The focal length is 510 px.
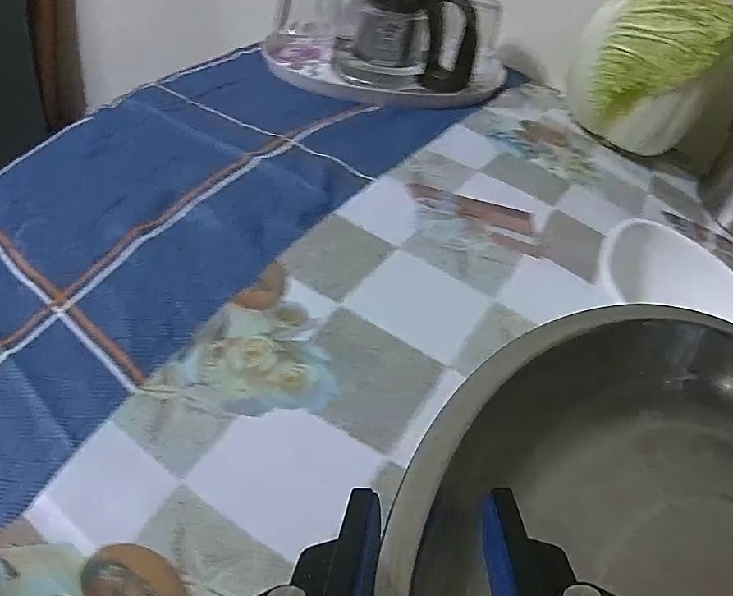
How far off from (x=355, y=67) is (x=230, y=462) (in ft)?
1.30

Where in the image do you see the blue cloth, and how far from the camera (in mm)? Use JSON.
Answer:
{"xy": [99, 254], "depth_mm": 281}

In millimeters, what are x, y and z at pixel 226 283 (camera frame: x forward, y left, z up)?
(274, 78, 9)

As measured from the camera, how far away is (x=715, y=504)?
141 millimetres

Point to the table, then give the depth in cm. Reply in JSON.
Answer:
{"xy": [297, 402], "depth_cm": 22.7}

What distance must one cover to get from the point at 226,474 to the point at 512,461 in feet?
0.41

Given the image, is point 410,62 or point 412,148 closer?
point 412,148

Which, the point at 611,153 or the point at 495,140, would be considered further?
the point at 611,153

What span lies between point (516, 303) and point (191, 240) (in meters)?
0.20

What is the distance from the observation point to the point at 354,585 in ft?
0.26

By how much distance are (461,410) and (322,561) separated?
0.05 meters

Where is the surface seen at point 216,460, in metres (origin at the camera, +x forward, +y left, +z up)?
(0.203, 0.066, -0.068)

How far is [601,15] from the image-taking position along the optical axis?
1.310 ft

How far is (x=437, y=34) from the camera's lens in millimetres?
433

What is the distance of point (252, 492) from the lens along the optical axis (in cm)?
19.5

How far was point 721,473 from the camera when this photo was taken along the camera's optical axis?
14.8 centimetres

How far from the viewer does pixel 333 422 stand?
22.2cm

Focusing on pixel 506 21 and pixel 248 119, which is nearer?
pixel 248 119

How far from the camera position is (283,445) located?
0.21 meters
